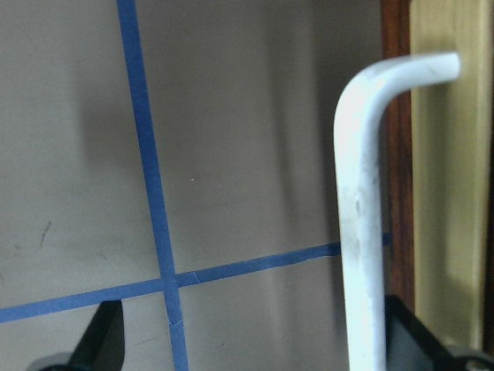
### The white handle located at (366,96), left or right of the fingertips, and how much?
Estimate: 0.039 metres to the right.

